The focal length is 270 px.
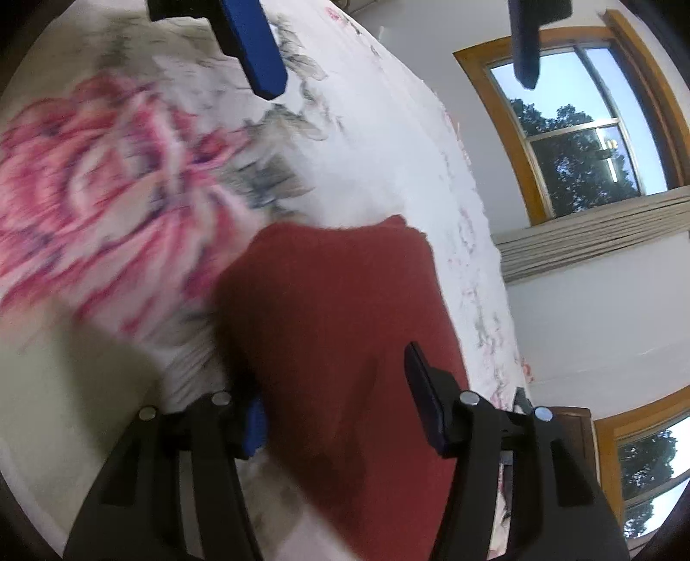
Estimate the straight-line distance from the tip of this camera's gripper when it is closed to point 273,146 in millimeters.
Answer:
131

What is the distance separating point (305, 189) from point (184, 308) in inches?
4.19

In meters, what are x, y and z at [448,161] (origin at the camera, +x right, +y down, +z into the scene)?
(0.262, -0.314, 0.595)

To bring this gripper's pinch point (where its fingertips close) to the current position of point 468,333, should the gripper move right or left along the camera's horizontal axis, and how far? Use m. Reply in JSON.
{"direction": "right", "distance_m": 0.186}

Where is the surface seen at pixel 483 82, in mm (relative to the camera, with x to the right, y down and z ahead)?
(964, -1412, 1265)

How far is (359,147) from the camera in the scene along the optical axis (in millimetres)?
224

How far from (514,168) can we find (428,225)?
1.626 m

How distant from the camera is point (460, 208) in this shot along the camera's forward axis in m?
0.583

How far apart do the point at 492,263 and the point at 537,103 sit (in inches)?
60.84

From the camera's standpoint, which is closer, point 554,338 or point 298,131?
point 298,131

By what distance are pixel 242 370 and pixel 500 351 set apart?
2.302 ft

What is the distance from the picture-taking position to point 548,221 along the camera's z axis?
129.6cm

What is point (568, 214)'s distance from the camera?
1.312 metres

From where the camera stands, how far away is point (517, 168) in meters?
1.373

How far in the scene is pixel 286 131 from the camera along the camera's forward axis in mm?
156

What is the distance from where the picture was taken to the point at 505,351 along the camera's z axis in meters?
0.668

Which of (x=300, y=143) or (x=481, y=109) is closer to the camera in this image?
(x=300, y=143)

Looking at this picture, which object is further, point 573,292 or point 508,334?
point 573,292

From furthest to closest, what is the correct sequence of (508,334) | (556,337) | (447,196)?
(556,337)
(508,334)
(447,196)

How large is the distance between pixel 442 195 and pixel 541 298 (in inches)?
66.10

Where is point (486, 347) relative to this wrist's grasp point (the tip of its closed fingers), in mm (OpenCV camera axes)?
(286, 96, 351)

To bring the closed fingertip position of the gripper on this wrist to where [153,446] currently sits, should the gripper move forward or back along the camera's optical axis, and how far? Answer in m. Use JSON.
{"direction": "back", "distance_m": 0.080}

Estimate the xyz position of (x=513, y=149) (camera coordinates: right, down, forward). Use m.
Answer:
(1.117, -0.894, 1.345)

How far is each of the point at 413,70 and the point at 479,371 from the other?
6.726 feet

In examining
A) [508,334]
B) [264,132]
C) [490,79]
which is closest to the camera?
[264,132]

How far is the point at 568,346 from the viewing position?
1.475 m

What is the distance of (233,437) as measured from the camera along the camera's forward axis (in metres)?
0.066
